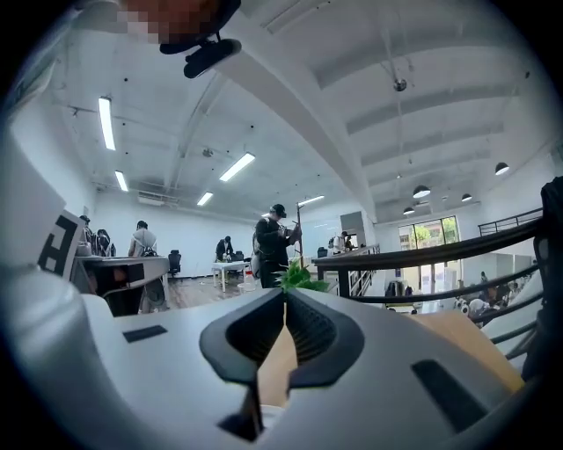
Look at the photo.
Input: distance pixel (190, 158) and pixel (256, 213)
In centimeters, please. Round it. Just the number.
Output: 420
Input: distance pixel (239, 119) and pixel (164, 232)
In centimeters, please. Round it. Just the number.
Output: 483
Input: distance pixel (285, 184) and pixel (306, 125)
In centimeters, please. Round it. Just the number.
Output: 381
